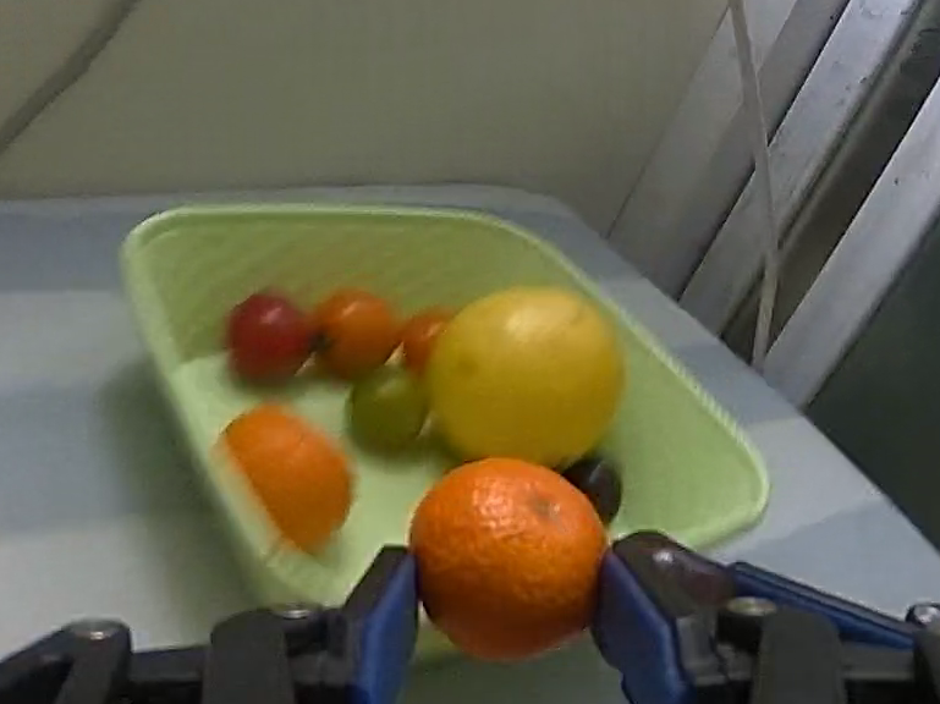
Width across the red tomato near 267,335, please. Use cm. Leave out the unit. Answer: 3.0
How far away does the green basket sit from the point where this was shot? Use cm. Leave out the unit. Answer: 30.5
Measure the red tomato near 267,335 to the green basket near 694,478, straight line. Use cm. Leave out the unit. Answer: 15.3
